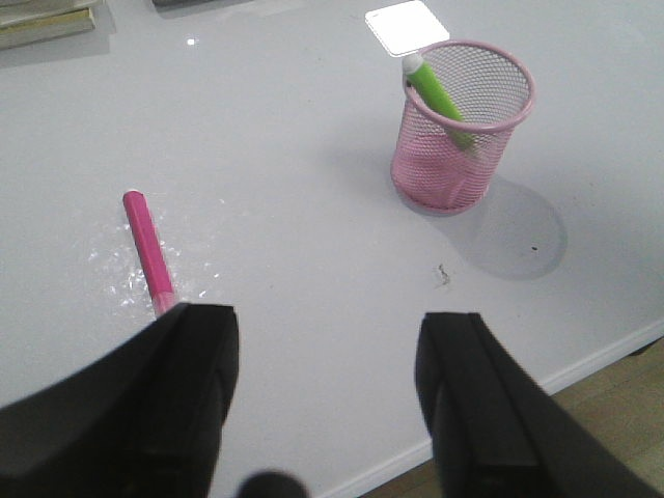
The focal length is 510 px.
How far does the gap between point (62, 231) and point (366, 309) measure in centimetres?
23.5

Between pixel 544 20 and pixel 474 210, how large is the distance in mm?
275

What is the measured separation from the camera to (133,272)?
0.369 meters

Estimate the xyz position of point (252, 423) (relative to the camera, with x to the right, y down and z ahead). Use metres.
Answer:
(-0.049, 0.122, 0.315)

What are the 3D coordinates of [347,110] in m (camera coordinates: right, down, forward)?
(0.013, -0.106, 0.467)

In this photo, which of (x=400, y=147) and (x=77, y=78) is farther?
(x=77, y=78)

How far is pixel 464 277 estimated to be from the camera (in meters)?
0.375

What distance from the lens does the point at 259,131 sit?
449mm

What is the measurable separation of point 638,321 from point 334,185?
0.243m

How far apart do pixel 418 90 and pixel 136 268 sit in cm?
23.5

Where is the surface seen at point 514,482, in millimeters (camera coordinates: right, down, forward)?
(26, 37, 73)

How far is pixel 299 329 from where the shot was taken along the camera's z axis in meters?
0.349

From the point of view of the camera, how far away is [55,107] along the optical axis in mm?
457

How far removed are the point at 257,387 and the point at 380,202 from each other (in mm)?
171

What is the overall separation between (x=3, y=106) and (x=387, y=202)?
0.351 meters

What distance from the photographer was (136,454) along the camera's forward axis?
0.249 ft

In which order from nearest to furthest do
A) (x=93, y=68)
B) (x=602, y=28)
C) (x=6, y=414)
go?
(x=6, y=414)
(x=93, y=68)
(x=602, y=28)

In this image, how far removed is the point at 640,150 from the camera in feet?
1.474

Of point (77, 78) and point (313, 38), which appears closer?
point (77, 78)

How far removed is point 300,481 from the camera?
0.298 m

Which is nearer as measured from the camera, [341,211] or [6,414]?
[6,414]

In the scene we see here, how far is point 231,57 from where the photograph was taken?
50.1cm

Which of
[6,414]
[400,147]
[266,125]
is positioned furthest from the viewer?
[266,125]
